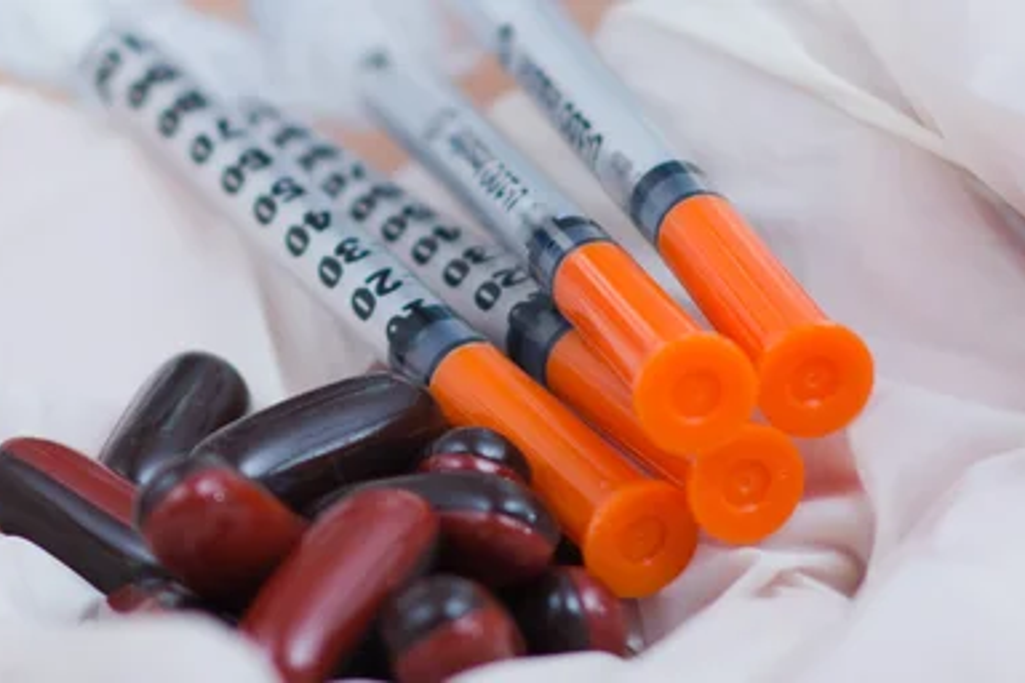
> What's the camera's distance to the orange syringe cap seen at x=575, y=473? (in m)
0.205 m.
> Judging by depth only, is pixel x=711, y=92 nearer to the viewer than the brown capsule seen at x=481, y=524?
No.
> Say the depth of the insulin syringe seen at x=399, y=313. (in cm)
23.0 cm.
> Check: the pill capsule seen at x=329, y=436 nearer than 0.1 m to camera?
No.
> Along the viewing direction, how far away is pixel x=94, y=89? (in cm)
27.5 cm.
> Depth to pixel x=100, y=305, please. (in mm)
240 mm.
